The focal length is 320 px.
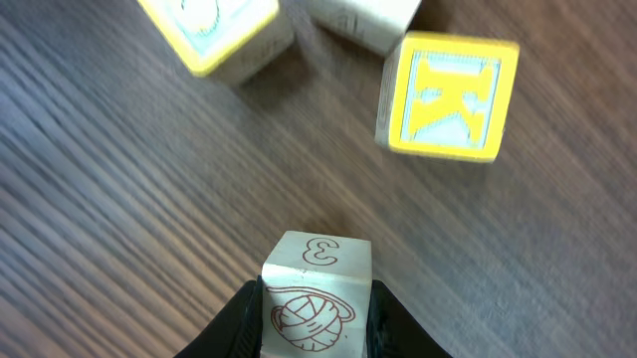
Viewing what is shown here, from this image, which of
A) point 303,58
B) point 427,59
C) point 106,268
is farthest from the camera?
point 106,268

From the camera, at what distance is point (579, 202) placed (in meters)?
0.116

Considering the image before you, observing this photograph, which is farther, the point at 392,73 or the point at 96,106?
the point at 96,106

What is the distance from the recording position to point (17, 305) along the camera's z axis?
0.456 feet

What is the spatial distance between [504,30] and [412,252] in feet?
0.275

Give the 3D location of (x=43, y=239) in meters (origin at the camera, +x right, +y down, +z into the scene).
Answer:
(-0.113, 0.025, 0.132)

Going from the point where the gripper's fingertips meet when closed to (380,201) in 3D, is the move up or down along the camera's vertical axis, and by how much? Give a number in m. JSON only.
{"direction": "up", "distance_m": 0.026}

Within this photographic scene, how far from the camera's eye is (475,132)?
8.4 centimetres

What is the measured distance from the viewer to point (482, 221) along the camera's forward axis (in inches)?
4.71

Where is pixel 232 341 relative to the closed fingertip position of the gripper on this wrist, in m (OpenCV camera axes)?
(-0.016, -0.003, -0.033)

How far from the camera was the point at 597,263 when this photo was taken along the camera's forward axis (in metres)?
0.120

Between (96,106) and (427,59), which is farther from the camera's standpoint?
(96,106)

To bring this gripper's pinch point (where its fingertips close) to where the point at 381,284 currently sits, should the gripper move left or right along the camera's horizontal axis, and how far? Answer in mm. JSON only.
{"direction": "right", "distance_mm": 18}

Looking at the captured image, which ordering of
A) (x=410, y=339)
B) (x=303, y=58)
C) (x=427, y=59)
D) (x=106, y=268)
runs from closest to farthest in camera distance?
(x=410, y=339), (x=427, y=59), (x=303, y=58), (x=106, y=268)

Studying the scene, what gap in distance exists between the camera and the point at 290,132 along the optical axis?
118mm

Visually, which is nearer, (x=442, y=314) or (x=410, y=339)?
(x=410, y=339)

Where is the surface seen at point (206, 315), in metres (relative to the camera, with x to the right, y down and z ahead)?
(-0.046, 0.058, 0.134)

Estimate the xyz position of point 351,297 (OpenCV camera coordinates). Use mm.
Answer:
(9, 31, 84)

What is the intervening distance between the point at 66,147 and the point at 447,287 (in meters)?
0.158

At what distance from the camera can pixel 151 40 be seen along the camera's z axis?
0.378ft

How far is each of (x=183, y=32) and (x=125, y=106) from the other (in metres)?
0.052

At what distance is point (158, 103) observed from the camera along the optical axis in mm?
119

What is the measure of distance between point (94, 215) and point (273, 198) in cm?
7.4

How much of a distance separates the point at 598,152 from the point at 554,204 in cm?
2.3

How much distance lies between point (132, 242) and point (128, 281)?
0.71 inches

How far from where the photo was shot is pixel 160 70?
0.117 m

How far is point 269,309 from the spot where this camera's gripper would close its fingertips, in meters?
0.014
